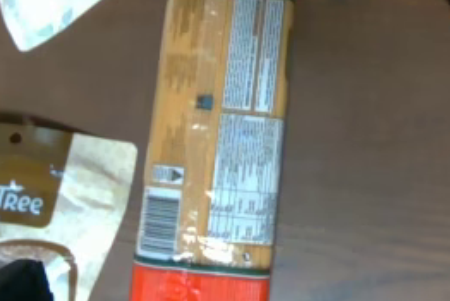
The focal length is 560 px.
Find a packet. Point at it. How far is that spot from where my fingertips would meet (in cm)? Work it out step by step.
Where the fingertips would meet: pixel (268, 292), depth: about 9.5 cm
Packet: pixel (198, 300), depth: about 34.2 cm
Forward = object depth - fingertip depth = 34.2 - 9.5 = 24.7 cm
Right of the fingertips: about -4.5 cm
Down from the fingertips: about 9.2 cm
Straight-line distance = sqrt(forward^2 + right^2 + down^2) = sqrt(24.7^2 + (-4.5)^2 + 9.2^2) = 26.7 cm
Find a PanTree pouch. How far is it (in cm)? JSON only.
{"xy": [7, 191], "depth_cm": 34.8}
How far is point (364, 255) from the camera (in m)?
0.373
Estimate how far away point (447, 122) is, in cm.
38.3
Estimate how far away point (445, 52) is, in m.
0.389
